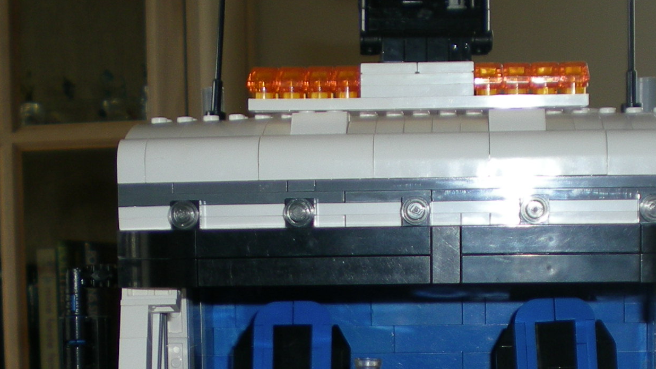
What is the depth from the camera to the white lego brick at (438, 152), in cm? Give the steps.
Opposite edges: (373, 156), (489, 154)
Actual size across the view: about 3.2 cm
Apparent size = sqrt((489 - 373)^2 + (156 - 154)^2) = 116 px
Focal length: about 1510 px
Distance = focal length * actual size / apparent size = 1510 * 3.2 / 116 = 41.7 cm
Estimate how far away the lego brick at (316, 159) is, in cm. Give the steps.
Opposite edges: (258, 158), (372, 156)
Actual size across the view: about 3.2 cm
Apparent size = sqrt((372 - 258)^2 + (158 - 156)^2) = 114 px
Distance = focal length * actual size / apparent size = 1510 * 3.2 / 114 = 42.4 cm
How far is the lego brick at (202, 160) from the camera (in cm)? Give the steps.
Opposite edges: (145, 161), (257, 157)
Actual size across the view: about 3.2 cm
Apparent size = sqrt((257 - 145)^2 + (161 - 157)^2) = 112 px
Distance = focal length * actual size / apparent size = 1510 * 3.2 / 112 = 43.1 cm
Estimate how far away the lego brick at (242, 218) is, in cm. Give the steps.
Opposite edges: (200, 217), (283, 216)
Actual size across the view: about 2.3 cm
Apparent size = sqrt((283 - 200)^2 + (217 - 216)^2) = 83 px
Distance = focal length * actual size / apparent size = 1510 * 2.3 / 83 = 41.8 cm
